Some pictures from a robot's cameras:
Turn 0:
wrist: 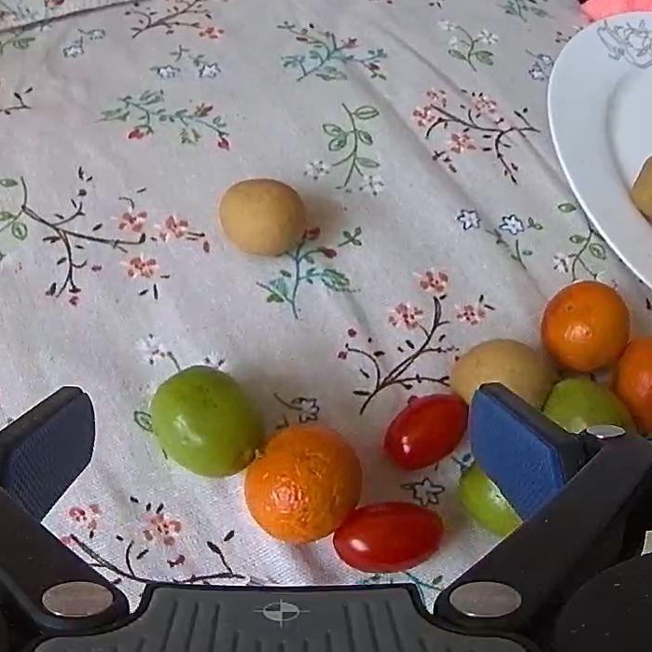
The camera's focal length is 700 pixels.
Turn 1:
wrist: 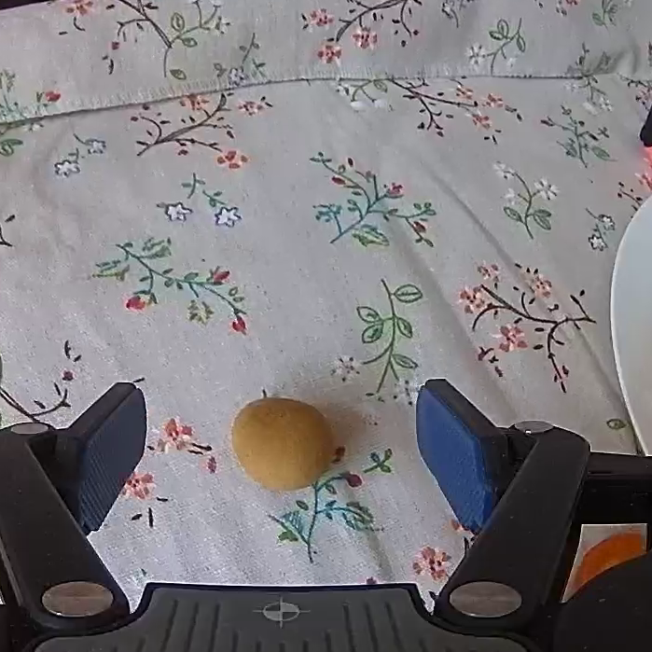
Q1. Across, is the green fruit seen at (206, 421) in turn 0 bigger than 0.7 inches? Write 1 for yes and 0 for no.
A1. 1

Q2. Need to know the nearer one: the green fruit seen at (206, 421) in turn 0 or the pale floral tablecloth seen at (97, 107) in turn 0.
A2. The green fruit is nearer.

